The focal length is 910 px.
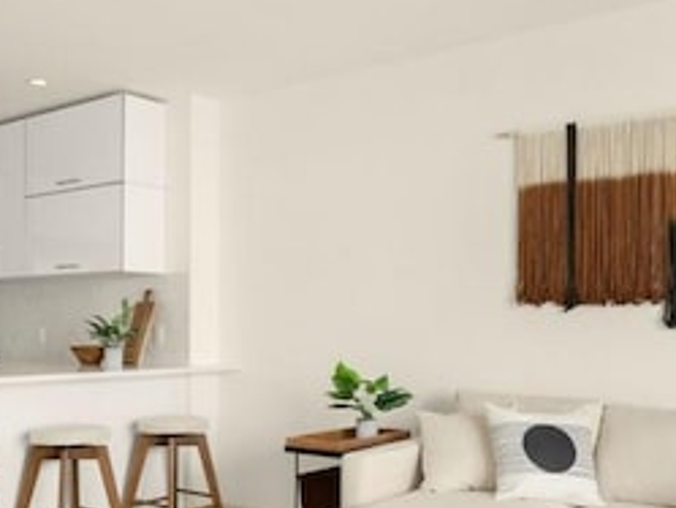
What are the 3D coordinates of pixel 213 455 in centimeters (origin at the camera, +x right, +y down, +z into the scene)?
(-75, 121, 533)

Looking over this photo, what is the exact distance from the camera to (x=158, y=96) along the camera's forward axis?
5319 millimetres

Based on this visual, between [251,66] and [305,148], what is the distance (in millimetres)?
549

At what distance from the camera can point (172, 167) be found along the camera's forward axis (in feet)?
17.6

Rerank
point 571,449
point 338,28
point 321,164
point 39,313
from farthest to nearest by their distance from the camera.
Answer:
1. point 39,313
2. point 321,164
3. point 338,28
4. point 571,449

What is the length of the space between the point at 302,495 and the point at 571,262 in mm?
1651

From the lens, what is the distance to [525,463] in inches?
139

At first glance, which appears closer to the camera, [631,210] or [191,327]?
[631,210]

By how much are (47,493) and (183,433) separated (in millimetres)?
728

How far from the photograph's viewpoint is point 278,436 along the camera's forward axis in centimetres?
506

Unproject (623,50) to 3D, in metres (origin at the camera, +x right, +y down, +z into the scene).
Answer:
(1.22, -0.86, 4.04)

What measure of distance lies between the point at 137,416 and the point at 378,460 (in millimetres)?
1761

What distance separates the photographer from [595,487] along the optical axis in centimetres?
350

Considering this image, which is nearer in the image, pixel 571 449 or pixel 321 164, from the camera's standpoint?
pixel 571 449

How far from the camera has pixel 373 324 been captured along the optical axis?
15.4 feet

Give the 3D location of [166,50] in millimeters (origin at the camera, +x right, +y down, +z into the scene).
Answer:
(-833, -976, 4470)

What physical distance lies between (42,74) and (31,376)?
1.66m

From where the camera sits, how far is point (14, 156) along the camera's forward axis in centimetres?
572

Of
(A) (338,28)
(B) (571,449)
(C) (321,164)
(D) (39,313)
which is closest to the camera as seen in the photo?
(B) (571,449)

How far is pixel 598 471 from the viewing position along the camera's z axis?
11.7 ft

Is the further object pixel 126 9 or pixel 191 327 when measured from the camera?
pixel 191 327

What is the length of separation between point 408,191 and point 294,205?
744 millimetres

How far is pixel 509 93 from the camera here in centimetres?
434
